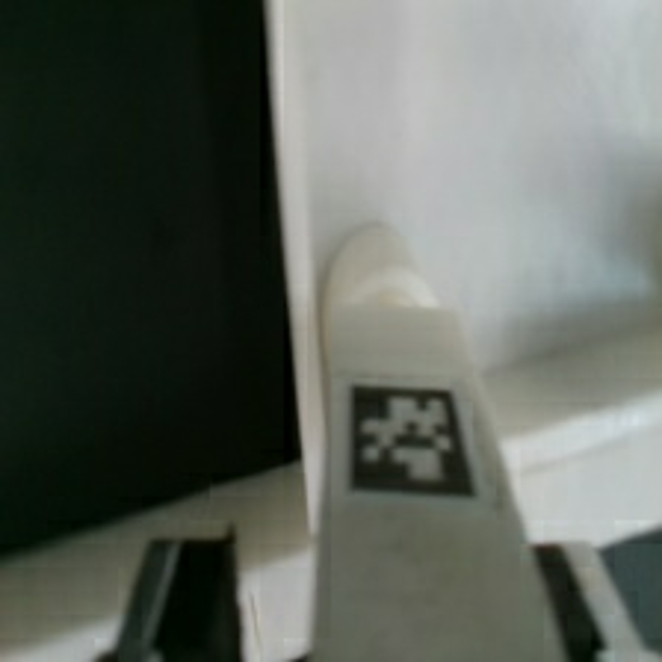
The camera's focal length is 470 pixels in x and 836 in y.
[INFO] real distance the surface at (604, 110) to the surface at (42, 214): 17 centimeters
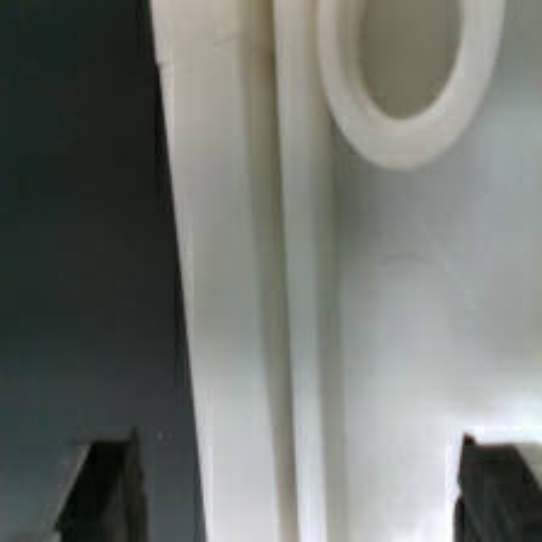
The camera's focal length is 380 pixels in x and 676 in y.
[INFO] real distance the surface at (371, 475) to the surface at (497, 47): 7 centimeters
